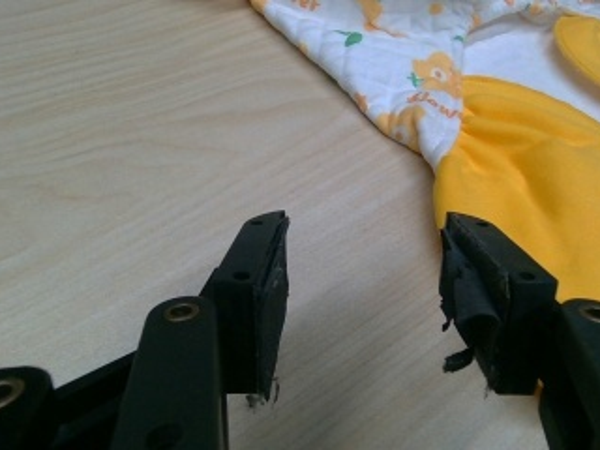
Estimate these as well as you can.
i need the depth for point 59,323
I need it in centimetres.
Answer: Approximately 11.7 centimetres.
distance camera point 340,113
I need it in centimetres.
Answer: The depth is 17.1 centimetres.
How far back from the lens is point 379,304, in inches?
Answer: Roughly 4.9 inches.
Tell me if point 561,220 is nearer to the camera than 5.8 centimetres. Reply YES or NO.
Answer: NO
